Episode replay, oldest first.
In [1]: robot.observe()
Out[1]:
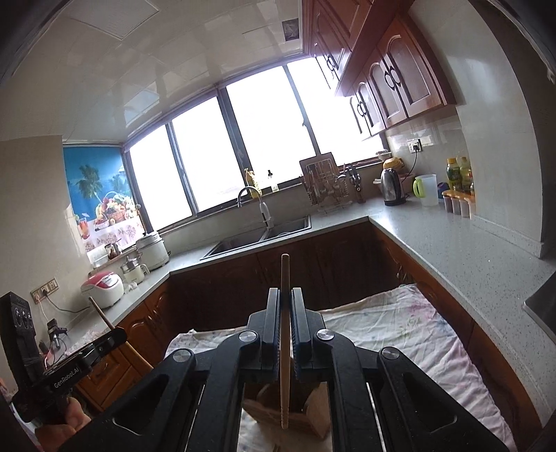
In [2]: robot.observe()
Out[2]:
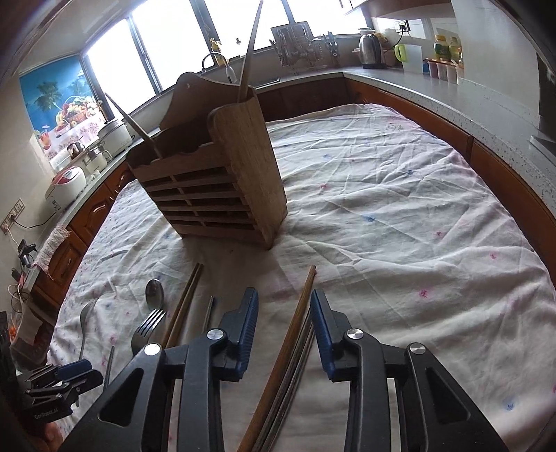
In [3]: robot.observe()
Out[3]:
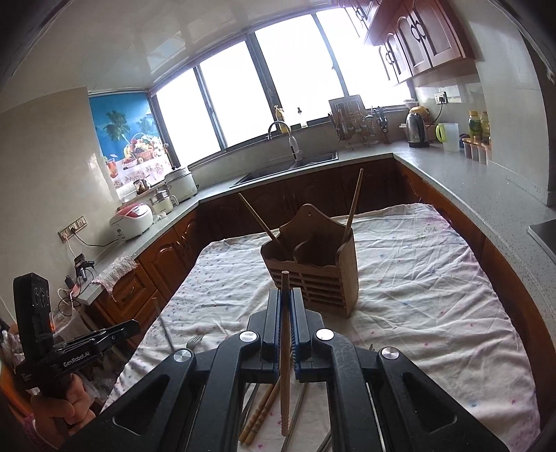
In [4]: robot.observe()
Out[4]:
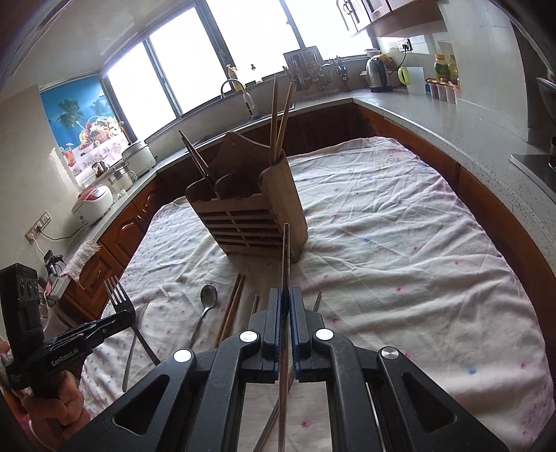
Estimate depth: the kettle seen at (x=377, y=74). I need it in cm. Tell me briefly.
88 cm from the camera.
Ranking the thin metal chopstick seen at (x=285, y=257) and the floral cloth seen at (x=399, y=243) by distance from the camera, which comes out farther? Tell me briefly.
The floral cloth lies farther out.
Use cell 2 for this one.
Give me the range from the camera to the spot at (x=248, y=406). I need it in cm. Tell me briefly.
It's 12 cm away.
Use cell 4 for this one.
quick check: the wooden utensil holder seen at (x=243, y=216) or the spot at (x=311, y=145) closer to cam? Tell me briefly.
It's the wooden utensil holder seen at (x=243, y=216).
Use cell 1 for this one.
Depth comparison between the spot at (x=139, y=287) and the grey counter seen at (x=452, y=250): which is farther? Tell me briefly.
It would be the spot at (x=139, y=287).
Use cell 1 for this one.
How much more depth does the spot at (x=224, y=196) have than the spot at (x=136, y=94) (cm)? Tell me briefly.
Roughly 84 cm.
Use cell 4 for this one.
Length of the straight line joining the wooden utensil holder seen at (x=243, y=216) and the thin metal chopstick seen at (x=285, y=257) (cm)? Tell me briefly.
About 15 cm apart.
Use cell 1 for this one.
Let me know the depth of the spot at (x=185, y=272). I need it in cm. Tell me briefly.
I'd estimate 140 cm.
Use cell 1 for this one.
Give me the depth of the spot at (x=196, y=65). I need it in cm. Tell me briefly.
Approximately 120 cm.
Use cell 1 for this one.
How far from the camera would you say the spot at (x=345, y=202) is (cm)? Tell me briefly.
The camera is 155 cm from the spot at (x=345, y=202).
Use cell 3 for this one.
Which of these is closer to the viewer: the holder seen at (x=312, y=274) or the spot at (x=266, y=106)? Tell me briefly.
The holder seen at (x=312, y=274) is in front.
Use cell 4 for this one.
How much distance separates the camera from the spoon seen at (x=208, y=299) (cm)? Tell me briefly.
Somewhere near 30 cm.
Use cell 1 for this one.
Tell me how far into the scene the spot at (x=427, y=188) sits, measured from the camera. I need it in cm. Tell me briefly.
Depth: 92 cm.
